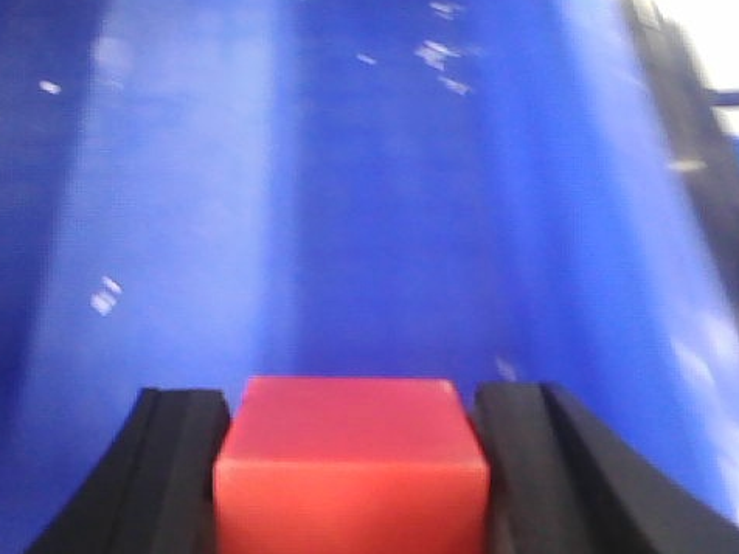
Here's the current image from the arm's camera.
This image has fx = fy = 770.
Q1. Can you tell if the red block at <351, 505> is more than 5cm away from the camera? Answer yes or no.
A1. Yes

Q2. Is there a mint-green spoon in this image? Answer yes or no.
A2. No

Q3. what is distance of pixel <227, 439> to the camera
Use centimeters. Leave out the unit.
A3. 10.0

